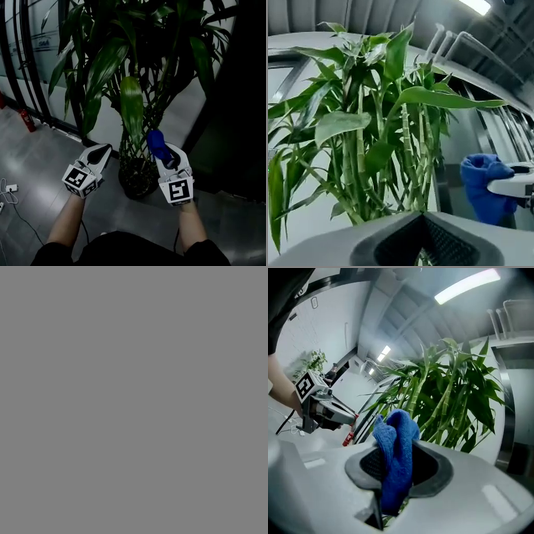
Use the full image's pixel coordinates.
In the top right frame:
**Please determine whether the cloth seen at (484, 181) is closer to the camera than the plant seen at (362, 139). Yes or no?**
yes

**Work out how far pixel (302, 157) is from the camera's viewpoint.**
about 32.2 centimeters

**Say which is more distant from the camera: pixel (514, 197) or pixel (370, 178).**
pixel (370, 178)

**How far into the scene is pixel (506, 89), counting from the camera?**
about 231.9 centimeters

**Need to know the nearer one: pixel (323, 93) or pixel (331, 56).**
pixel (323, 93)

